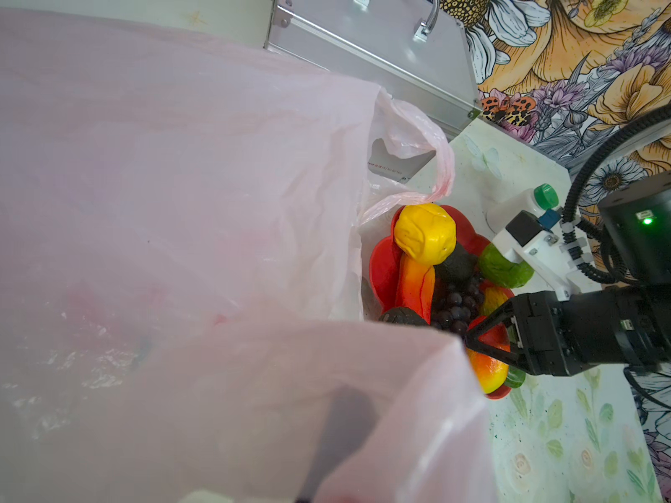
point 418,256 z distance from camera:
0.35 meters
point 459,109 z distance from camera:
0.32 meters
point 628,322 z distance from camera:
0.21 meters
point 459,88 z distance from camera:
0.32 meters
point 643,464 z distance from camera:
0.49 meters
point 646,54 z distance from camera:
0.50 meters
